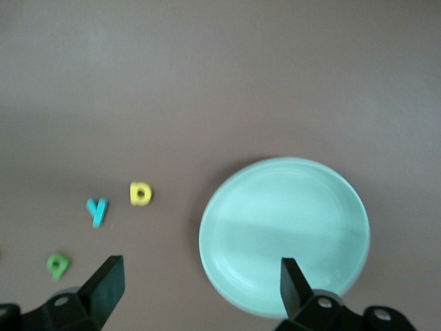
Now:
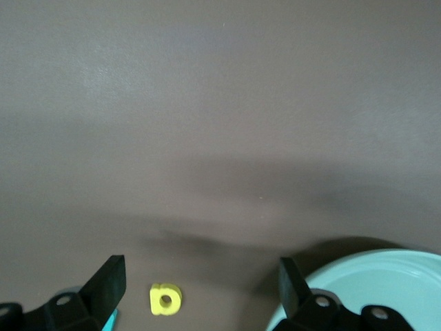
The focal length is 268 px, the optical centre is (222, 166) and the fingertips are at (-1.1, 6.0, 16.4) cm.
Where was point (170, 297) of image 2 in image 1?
[143, 192]
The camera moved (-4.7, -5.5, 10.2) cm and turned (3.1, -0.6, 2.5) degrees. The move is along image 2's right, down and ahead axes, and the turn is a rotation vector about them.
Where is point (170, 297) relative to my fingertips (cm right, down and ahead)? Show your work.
In image 1: (143, 192)
Lens distortion: small
With the camera's turn undone = (143, 192) rotated by (-3.1, 0.6, -2.5) degrees = (147, 210)
Parallax in y = 210 - 297 = -87 px
Pixels from centre = 210 - 166 = 44 px
Depth = (focal length * move down - pixels from centre * move ahead) / parallax = (268 * (-5.5) - 44 * 10.2) / (-87) = (-1474 - 448.8) / (-87) = -1922.8 / (-87) = 22.1 cm
Right of the camera = (x - centre x) * depth / focal length = (170 - 222) * 22.1 / 268 = -4.3 cm
Down from the camera = (y - centre y) * depth / focal length = (297 - 166) * 22.1 / 268 = 10.8 cm
Offset = (right, down, depth) - fingertips = (-4.3, 10.8, 22.1) - (-1.1, 6.0, 16.4) = (-3.2, 4.8, 5.7) cm
Between the fingers? no
